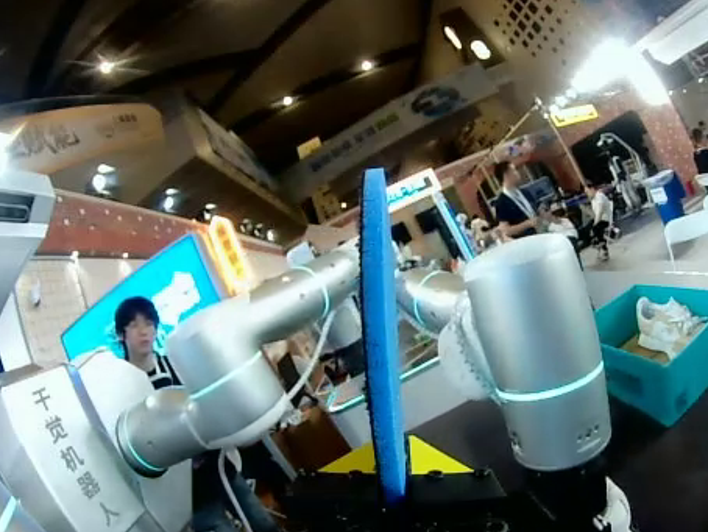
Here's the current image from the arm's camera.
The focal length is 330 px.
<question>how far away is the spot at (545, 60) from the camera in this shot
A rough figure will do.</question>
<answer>It's 467 cm away.</answer>
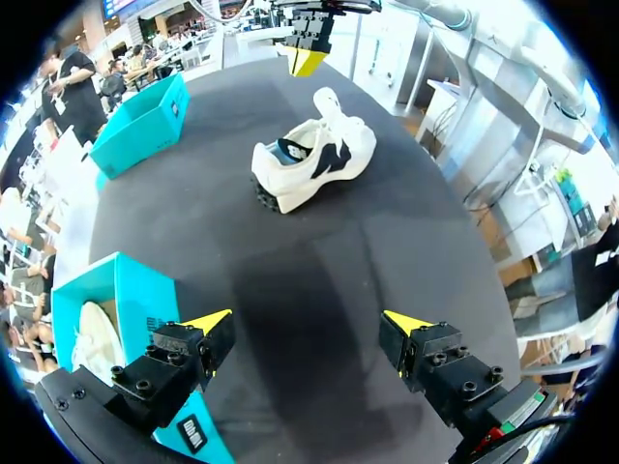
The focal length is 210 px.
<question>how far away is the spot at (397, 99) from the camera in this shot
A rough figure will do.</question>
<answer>It's 173 cm away.</answer>
